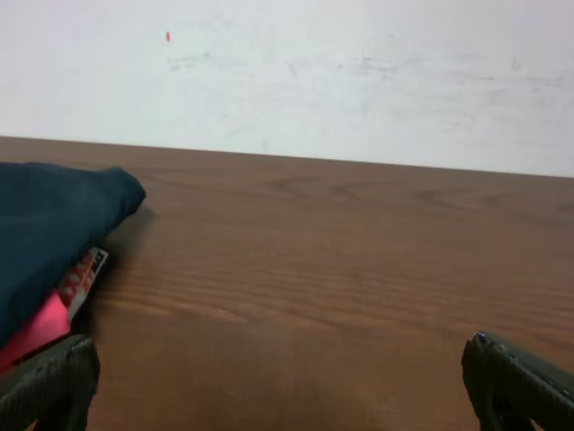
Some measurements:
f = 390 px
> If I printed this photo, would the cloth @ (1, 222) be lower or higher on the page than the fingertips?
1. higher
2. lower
1.
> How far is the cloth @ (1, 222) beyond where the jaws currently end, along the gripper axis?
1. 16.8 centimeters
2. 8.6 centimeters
1.
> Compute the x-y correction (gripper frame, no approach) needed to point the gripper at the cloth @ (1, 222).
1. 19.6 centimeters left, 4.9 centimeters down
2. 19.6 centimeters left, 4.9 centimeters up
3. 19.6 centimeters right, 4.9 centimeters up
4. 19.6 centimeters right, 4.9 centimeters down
1.
